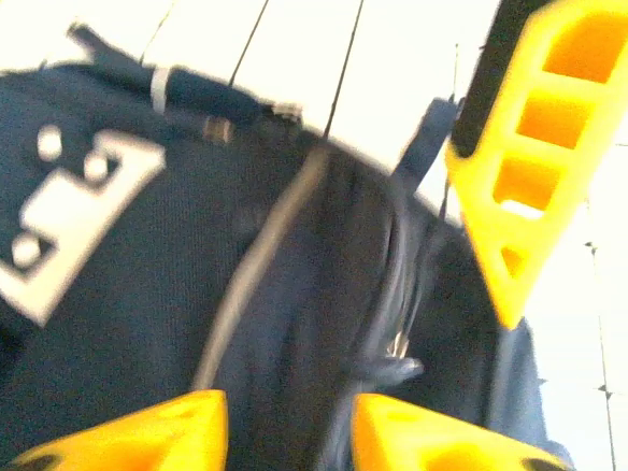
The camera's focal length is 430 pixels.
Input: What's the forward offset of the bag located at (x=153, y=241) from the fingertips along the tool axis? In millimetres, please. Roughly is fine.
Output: 127 mm.
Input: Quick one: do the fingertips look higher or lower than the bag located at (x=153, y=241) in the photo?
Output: Lower.
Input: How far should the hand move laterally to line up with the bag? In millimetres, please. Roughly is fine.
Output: 67 mm left.
